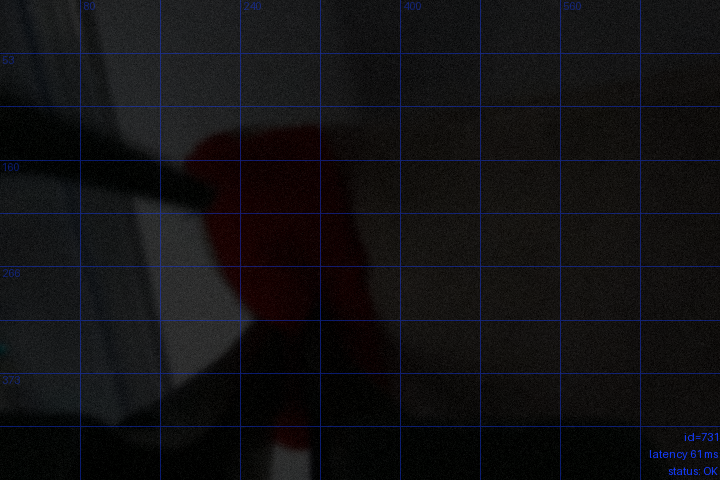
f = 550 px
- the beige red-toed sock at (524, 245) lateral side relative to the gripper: right
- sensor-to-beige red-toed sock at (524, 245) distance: 0.107 m
